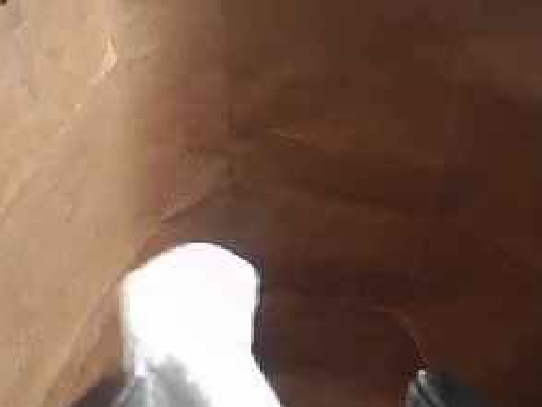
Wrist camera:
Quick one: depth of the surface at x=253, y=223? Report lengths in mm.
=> About 334 millimetres.
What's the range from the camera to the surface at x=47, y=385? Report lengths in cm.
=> About 26.6 centimetres.
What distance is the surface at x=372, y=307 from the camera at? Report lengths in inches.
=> About 14.7 inches.
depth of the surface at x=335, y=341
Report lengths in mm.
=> About 388 millimetres.
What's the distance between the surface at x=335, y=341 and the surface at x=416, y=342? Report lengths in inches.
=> About 1.4 inches.
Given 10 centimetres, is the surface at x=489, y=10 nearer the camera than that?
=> No.
